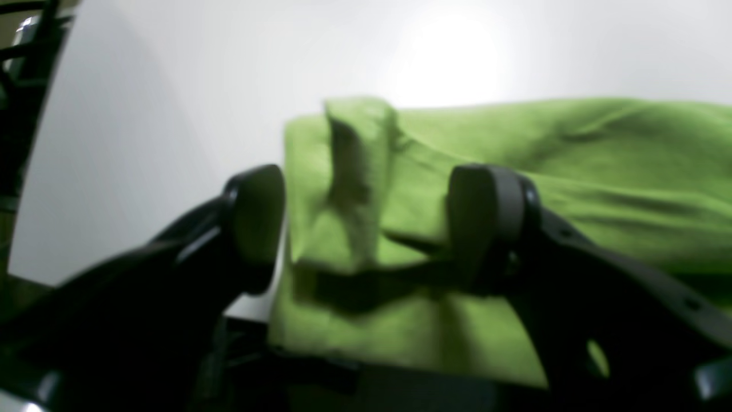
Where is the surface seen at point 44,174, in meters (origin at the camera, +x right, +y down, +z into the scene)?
(-0.196, -0.021, 0.182)

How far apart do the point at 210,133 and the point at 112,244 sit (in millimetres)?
79

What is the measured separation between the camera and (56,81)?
19.5 cm

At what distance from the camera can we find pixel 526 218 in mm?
74

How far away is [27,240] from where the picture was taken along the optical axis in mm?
175

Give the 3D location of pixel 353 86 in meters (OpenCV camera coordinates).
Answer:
(-0.010, -0.066, 0.167)

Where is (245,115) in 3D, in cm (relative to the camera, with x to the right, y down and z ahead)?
(-7.0, -5.1, 17.0)

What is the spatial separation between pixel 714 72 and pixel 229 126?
0.244 m

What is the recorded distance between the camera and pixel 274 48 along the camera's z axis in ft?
0.578

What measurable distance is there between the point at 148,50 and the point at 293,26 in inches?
3.66

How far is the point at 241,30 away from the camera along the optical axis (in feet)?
0.595

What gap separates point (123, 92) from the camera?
18.5cm

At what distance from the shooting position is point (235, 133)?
16.9 centimetres

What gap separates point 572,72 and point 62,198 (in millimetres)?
287

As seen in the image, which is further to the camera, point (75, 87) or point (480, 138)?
point (75, 87)

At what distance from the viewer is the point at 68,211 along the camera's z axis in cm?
17.4

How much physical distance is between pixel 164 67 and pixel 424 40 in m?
0.153

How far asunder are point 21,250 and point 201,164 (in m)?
0.119

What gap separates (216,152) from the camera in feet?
0.552
